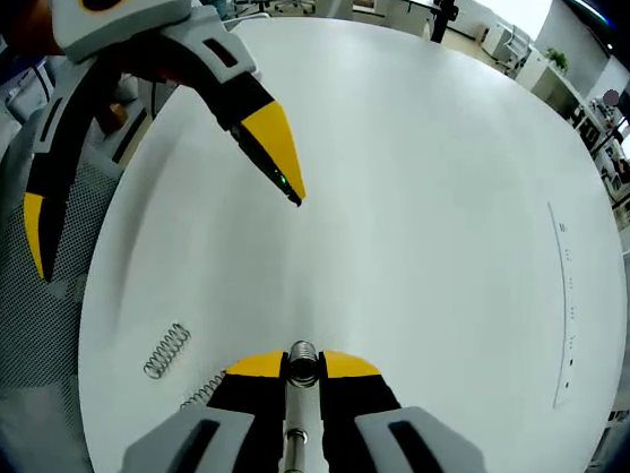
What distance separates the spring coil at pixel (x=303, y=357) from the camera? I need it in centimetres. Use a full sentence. The estimated depth of the spring coil at pixel (x=303, y=357) from the camera is 10.6 centimetres.
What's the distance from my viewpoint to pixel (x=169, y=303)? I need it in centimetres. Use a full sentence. The distance from the camera to pixel (x=169, y=303) is 16.1 centimetres.
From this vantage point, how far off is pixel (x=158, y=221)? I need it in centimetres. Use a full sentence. The distance from the camera to pixel (x=158, y=221) is 18.6 centimetres.
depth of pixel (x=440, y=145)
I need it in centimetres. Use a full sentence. In this image, the depth of pixel (x=440, y=145) is roughly 23.6 centimetres.
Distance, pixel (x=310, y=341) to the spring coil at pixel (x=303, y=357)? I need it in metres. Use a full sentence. The distance from pixel (x=310, y=341) to the spring coil at pixel (x=303, y=357) is 0.055 metres.
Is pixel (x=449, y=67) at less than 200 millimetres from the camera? no
